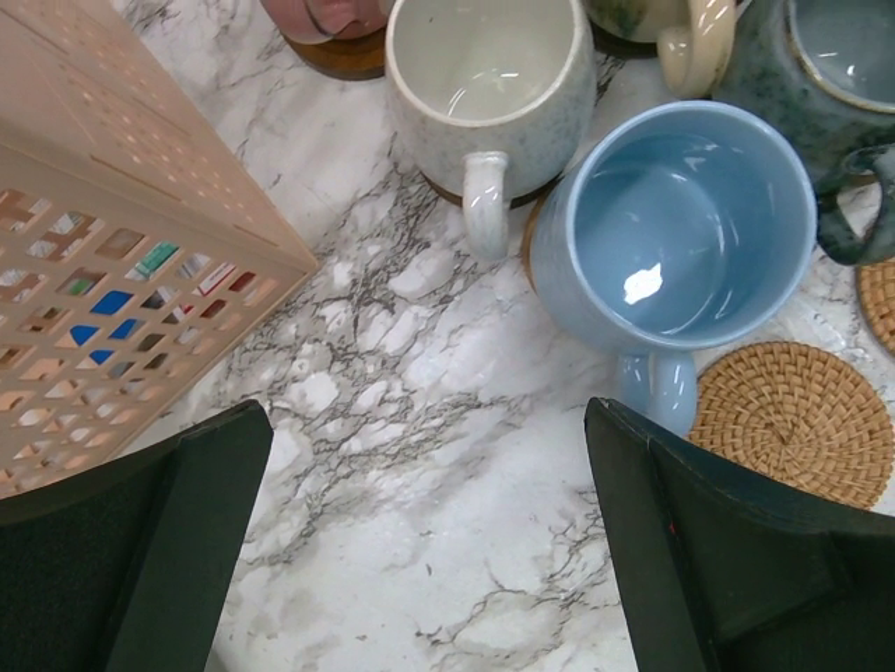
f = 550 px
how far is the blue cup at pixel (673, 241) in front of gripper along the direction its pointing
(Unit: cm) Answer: 13.4 centimeters.
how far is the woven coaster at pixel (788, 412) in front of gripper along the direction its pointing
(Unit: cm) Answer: 6.3 centimeters.
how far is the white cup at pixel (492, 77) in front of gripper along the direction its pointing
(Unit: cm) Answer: 21.3 centimeters.
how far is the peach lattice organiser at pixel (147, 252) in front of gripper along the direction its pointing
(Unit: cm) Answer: 7.9 centimeters.
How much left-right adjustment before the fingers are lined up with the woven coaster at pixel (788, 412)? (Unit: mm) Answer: Maybe 174 millimeters right.
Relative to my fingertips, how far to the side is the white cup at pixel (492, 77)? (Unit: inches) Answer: It's 1.2 inches right.
